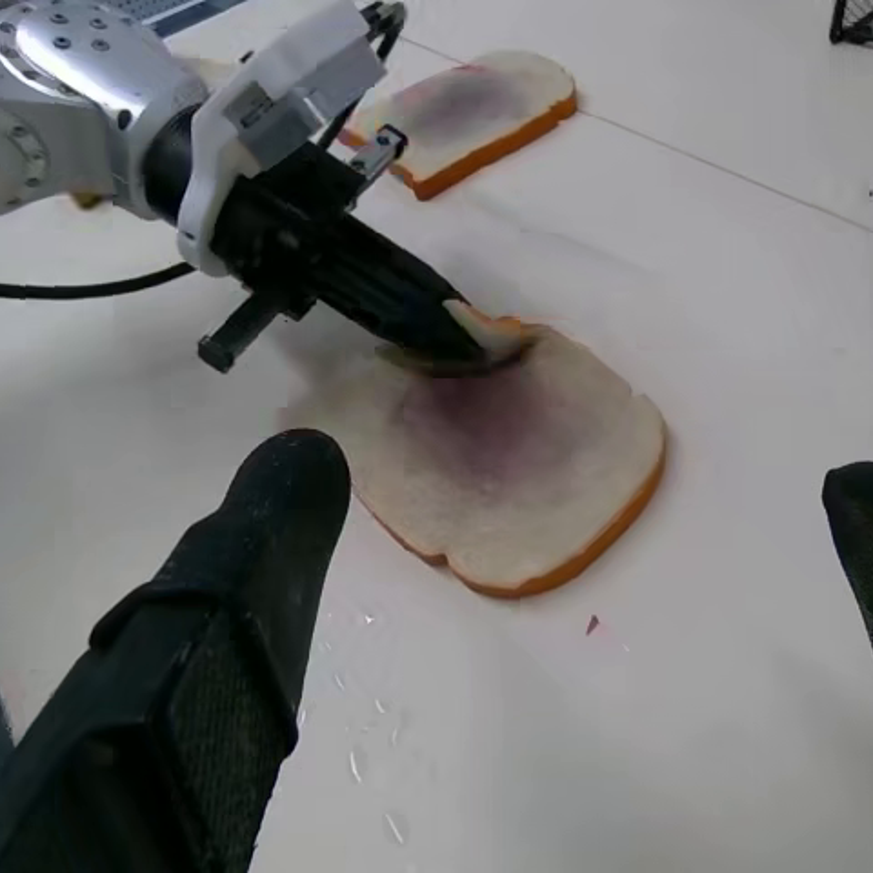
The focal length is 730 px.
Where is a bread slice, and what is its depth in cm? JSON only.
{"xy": [510, 473], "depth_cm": 25.3}
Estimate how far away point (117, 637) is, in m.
0.063
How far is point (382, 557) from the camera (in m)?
0.254
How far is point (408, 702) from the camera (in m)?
0.220
